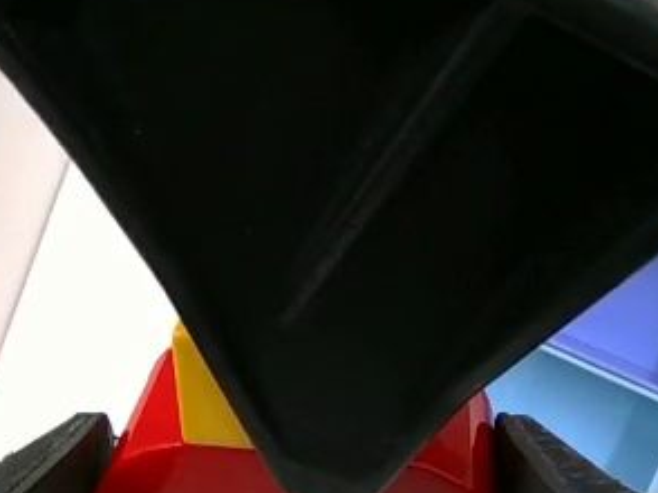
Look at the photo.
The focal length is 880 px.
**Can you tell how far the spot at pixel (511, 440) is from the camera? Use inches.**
5.1 inches

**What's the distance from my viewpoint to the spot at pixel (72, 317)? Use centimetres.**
61.3 centimetres

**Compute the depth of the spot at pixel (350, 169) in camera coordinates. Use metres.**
0.086 metres

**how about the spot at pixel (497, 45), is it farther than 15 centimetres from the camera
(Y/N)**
N

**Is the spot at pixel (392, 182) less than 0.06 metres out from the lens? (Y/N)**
N

